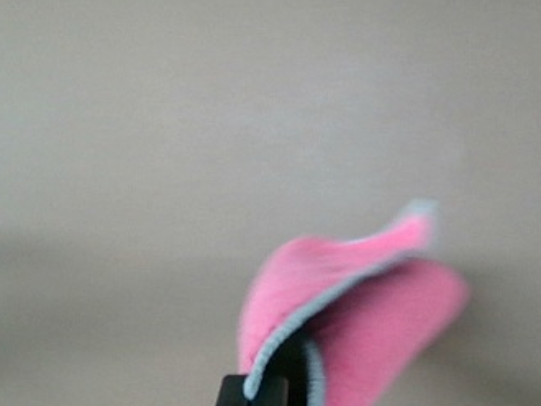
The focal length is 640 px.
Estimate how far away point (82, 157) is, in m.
0.595
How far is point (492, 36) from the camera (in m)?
0.512
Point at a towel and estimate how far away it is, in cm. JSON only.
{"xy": [353, 323], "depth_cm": 19.6}
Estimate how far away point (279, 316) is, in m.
0.168
